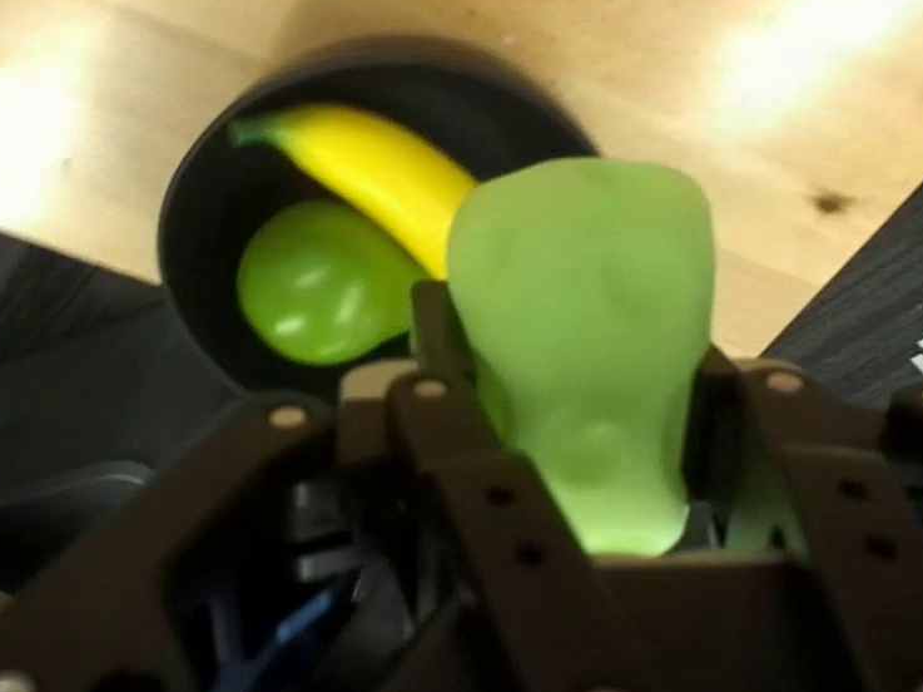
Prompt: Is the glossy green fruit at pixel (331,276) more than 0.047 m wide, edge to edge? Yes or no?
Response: yes

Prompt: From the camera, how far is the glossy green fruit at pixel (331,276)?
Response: approximately 0.351 m

